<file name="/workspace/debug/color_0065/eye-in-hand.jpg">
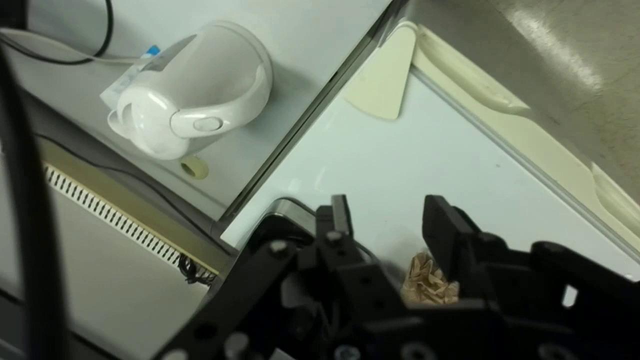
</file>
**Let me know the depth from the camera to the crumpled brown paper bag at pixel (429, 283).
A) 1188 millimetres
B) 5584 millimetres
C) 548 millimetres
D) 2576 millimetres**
C

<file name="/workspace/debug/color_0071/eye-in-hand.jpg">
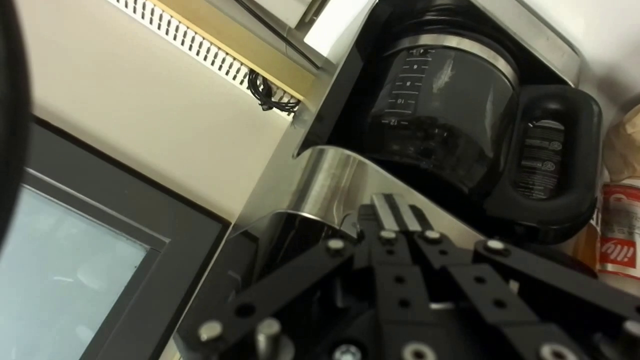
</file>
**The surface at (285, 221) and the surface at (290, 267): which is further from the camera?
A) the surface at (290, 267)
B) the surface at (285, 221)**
B

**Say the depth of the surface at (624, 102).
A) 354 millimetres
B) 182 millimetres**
A

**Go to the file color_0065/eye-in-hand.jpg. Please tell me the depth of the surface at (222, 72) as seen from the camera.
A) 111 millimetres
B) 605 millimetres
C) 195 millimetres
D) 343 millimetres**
B

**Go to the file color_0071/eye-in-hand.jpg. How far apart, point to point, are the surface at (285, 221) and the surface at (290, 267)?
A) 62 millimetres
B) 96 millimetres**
B

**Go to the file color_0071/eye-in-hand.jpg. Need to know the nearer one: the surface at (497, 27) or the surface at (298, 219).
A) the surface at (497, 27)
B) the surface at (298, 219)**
B

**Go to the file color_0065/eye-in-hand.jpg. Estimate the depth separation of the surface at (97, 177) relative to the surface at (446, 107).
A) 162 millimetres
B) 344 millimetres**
B

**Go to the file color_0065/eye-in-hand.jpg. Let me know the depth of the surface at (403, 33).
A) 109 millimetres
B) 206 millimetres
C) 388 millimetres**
C

